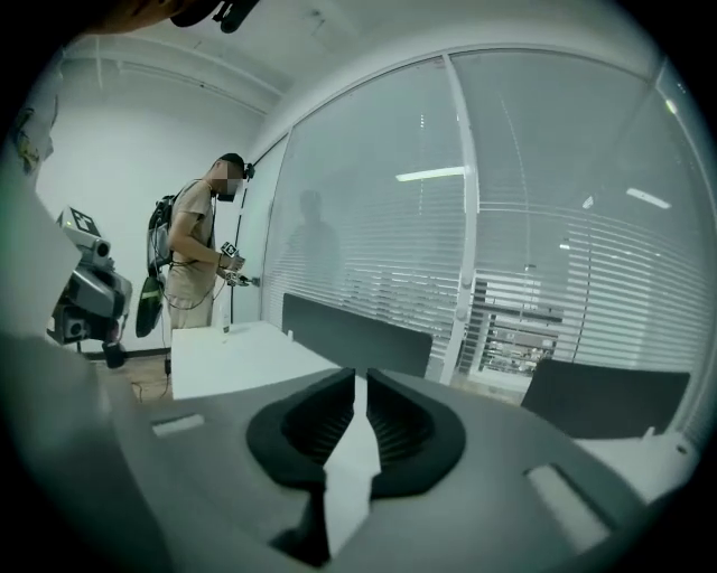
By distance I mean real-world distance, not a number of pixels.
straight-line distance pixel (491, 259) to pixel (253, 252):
1603 mm
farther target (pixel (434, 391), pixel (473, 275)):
pixel (473, 275)
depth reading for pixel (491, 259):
393 mm
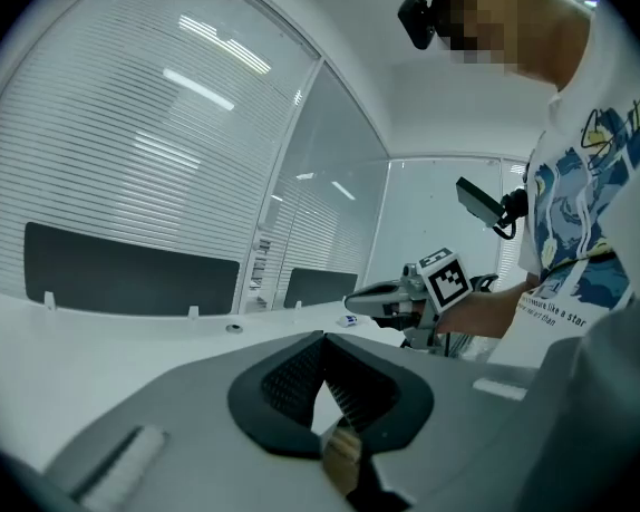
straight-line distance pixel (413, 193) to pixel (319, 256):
1142 mm
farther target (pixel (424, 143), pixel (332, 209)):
pixel (424, 143)
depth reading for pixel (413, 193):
1431 mm
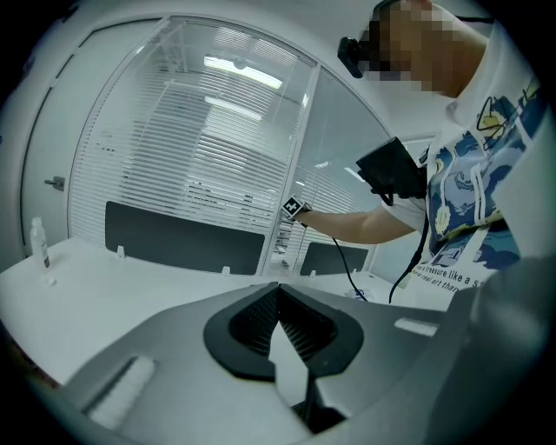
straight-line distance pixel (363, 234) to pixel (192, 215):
662 mm
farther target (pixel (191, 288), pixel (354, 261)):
pixel (354, 261)
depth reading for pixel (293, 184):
713 mm
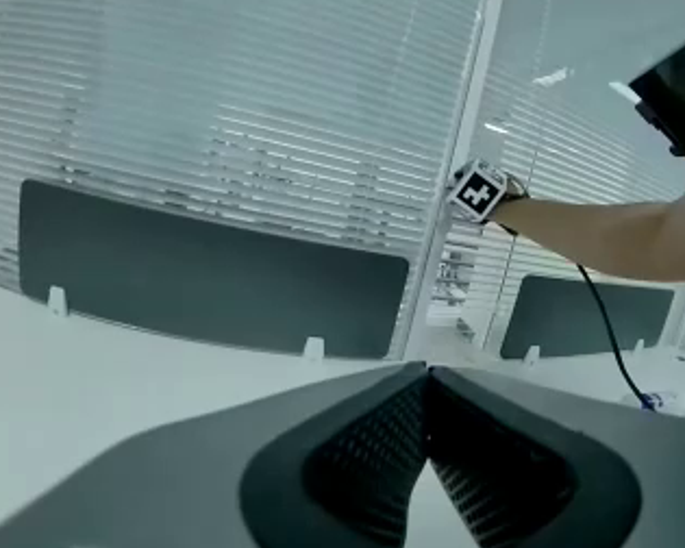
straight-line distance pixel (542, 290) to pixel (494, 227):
221 mm
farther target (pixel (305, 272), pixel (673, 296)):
pixel (673, 296)
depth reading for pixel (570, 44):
561 mm
